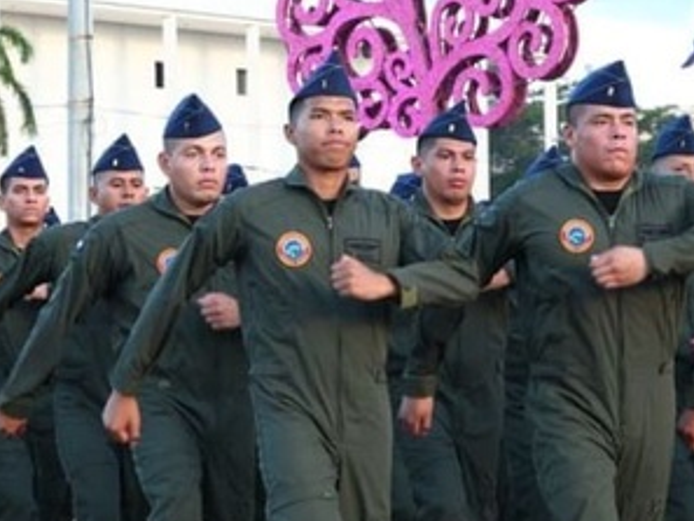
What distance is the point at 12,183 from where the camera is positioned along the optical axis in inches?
510

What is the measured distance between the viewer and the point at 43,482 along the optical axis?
42.6 ft

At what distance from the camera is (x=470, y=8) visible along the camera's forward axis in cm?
3080

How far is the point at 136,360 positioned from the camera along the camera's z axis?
9.22 metres

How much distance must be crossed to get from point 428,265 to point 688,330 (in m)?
3.33

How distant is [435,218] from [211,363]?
5.90 feet

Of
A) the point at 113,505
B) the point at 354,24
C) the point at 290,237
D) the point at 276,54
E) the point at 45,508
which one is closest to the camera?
the point at 290,237

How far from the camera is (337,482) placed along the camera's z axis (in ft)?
29.3

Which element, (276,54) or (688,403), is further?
(276,54)

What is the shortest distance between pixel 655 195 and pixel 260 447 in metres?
1.80

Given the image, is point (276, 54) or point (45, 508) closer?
point (45, 508)

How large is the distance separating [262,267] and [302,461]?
29.5 inches

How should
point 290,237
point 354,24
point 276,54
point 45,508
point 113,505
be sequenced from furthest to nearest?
point 276,54, point 354,24, point 45,508, point 113,505, point 290,237

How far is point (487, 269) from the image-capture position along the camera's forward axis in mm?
9572

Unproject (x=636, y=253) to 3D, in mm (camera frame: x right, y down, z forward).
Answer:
(1012, -24, 8882)

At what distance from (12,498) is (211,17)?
60.8m

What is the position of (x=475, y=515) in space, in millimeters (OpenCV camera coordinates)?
(571, 1131, 11324)

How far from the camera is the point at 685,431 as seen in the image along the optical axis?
972 cm

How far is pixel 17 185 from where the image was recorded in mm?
12894

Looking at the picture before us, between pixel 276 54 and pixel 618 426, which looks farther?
pixel 276 54

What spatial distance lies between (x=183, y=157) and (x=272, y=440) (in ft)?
6.99

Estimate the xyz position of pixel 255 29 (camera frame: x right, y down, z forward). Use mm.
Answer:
(-2615, -6645, 73420)

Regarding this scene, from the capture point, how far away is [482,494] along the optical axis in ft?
37.7
